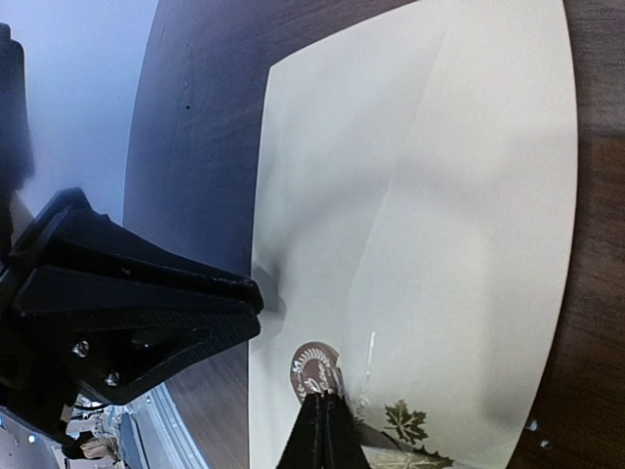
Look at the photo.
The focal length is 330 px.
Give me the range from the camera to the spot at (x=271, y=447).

around 12.5 centimeters

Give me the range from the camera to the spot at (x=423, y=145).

around 7.2 centimeters

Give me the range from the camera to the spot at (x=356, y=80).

around 8.8 centimeters

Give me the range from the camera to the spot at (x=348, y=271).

around 9.1 centimeters

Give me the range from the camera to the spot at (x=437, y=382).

around 6.7 centimeters

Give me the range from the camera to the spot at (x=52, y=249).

around 9.2 centimeters

